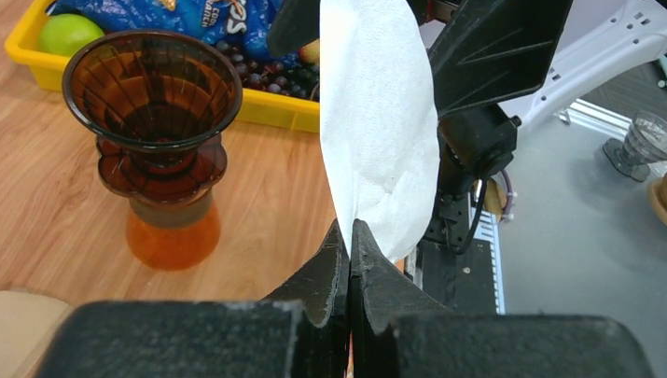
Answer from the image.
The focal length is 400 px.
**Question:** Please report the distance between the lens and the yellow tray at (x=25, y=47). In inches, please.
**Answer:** 17.2

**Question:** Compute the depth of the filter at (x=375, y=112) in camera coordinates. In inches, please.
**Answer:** 5.1

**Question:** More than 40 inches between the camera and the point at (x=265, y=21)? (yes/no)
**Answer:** no

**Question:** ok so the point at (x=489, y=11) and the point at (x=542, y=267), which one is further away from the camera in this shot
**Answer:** point at (x=542, y=267)

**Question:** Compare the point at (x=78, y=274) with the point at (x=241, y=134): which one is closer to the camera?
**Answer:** point at (x=78, y=274)

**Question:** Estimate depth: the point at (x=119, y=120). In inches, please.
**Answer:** 11.5

